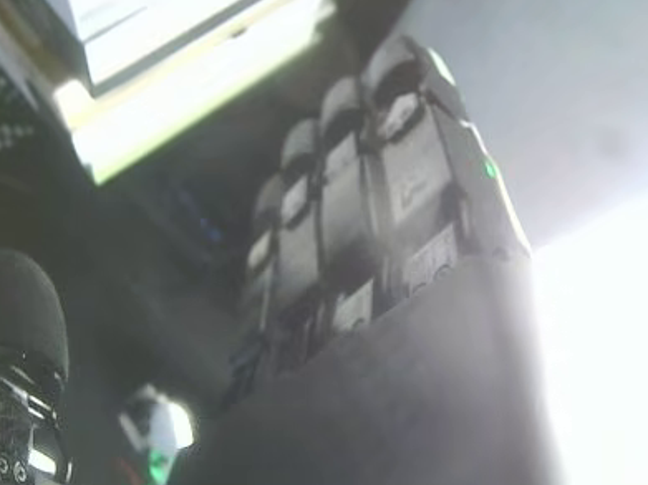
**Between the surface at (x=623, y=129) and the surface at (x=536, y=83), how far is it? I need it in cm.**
Roughly 6.0 cm.

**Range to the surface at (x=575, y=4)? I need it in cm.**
It's 30.8 cm away.

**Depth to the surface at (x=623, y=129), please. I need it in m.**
Roughly 0.325 m from the viewpoint.

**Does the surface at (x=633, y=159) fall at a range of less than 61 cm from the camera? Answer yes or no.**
yes

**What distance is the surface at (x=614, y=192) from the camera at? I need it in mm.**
I'd estimate 353 mm.

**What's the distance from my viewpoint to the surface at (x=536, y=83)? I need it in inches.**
Looks like 14.0 in.

